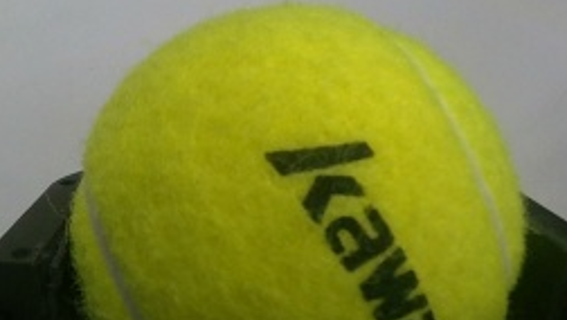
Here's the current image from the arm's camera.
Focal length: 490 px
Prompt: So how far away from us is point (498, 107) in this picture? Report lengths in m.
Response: 0.372 metres

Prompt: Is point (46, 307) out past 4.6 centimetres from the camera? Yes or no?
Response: yes

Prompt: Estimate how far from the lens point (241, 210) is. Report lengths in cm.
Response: 4.1 centimetres

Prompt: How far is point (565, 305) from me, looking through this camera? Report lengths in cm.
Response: 7.7 centimetres

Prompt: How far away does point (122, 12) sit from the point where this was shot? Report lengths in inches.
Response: 11.5 inches

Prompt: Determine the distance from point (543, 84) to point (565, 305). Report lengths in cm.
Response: 36.8 centimetres

